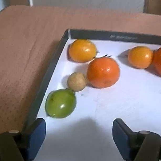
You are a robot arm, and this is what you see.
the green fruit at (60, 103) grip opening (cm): 3
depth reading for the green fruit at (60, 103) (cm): 20
